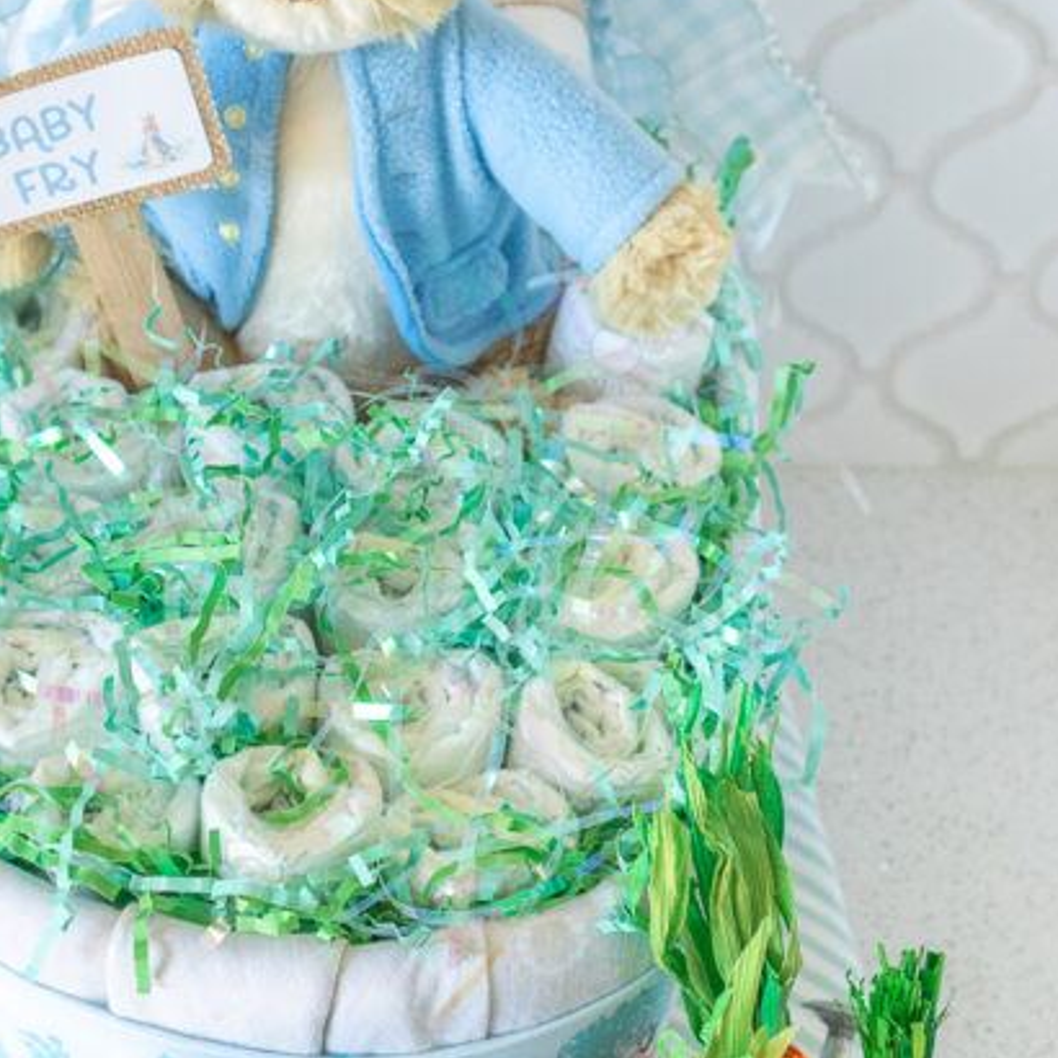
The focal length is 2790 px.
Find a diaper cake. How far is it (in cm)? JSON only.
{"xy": [359, 664], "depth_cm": 68.2}
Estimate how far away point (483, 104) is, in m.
0.751
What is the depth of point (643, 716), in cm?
66.7
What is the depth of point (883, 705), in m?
0.968
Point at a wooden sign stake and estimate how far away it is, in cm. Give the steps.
Pixel: (94, 179)
Endpoints: (29, 68), (199, 359)
Size in the image = sqrt((199 - 29)^2 + (359 - 68)^2) = 337 px
Actual size: about 8.6 cm
Depth = focal length * actual size / size in the image = 2790 * 8.6 / 337 = 71.2 cm
